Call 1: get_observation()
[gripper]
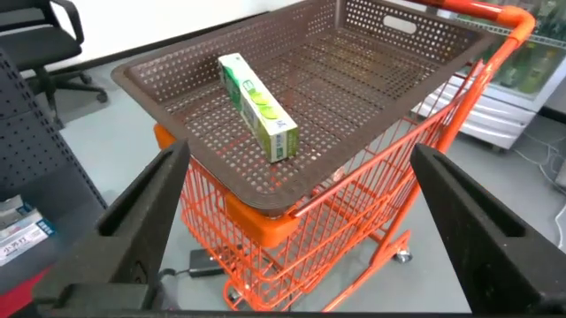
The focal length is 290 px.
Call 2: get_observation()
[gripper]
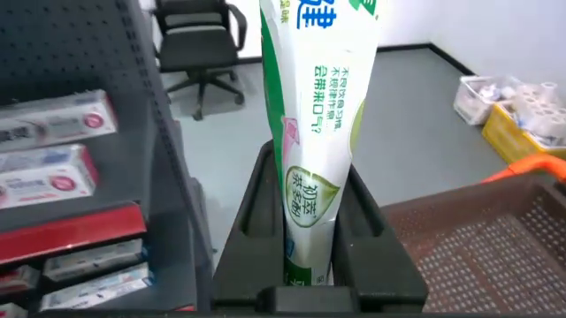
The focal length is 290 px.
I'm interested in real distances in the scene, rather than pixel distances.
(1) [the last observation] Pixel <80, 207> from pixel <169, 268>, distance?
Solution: I'd say 0.486 meters.
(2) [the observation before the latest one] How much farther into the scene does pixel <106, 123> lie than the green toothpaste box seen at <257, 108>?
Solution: About 1.725 meters further away.
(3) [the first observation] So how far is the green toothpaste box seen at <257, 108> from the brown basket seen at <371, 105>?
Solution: It's about 0.181 meters.
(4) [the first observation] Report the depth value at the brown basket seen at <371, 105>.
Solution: Roughly 0.444 meters from the viewpoint.
